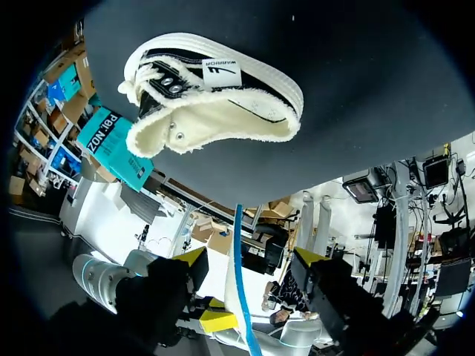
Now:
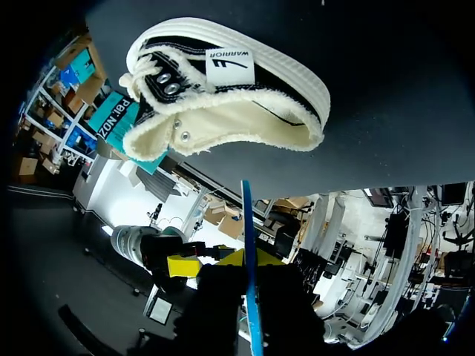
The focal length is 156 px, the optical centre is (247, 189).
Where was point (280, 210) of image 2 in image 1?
[267, 221]
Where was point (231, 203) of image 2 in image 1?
[218, 218]
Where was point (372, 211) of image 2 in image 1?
[358, 210]
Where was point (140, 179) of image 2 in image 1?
[125, 202]
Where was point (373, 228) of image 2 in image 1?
[362, 226]
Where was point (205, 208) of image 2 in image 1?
[192, 226]
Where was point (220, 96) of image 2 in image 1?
[216, 94]
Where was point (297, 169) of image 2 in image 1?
[281, 167]
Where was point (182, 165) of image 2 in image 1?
[167, 184]
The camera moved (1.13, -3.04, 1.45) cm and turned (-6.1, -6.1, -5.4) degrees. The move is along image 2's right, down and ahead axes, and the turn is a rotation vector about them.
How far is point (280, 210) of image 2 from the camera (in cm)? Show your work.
Same point in image 1: (267, 221)
Lens distortion: small
Corrected for the turn = (267, 221) rotated by (6.1, 6.1, 5.4) degrees = (281, 207)
Shift in y = 207 − 210 = -3 px, too small to triangulate
Depth ≈ 250.6 cm
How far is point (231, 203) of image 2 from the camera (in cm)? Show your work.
Same point in image 1: (218, 218)
Lens distortion: small
Corrected for the turn = (218, 218) rotated by (6.1, 6.1, 5.4) degrees = (233, 199)
Shift in y = 199 − 203 = -4 px, too small to triangulate
Depth ≈ 143.9 cm
